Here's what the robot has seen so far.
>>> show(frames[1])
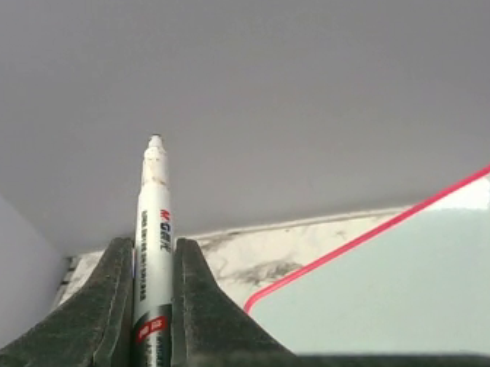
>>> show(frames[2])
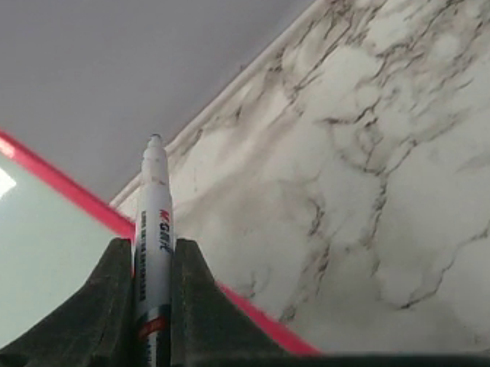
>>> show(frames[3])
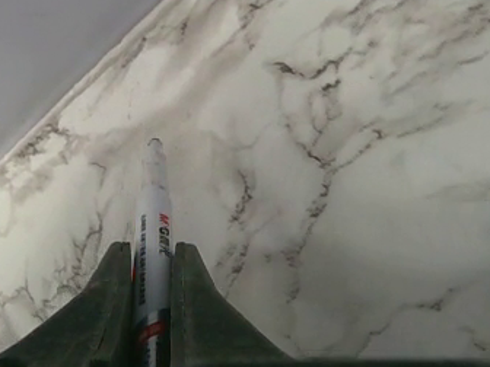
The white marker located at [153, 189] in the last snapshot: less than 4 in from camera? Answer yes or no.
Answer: No
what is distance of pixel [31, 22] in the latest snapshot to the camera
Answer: Around 10.3 in
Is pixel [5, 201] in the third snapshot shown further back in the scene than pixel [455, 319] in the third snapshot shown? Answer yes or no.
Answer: Yes
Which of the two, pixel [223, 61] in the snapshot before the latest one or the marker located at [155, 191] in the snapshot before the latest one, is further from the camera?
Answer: Pixel [223, 61] in the snapshot before the latest one
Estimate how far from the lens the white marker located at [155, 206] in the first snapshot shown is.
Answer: Around 6.0 in
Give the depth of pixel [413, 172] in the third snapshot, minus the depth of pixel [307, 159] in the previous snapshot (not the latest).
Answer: -5.4 in
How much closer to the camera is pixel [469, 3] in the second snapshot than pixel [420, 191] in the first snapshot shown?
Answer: 19.2 in
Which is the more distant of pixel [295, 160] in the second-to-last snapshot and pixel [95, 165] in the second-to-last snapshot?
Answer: Pixel [95, 165] in the second-to-last snapshot
